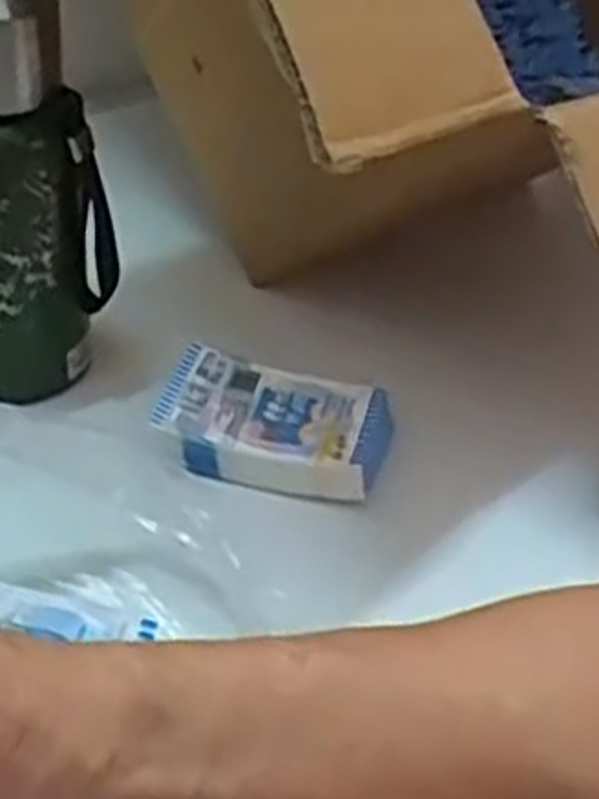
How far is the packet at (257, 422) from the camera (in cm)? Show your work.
Edges: (157, 401), (385, 456)
Real size ≈ 11.6 cm
Size in the image = √((385 − 157)² + (456 − 401)²) = 235 px
Focal length ≈ 1150 px
Distance = focal length × real size / size in the image = 1150 × 11.6 / 235 = 56.8 cm
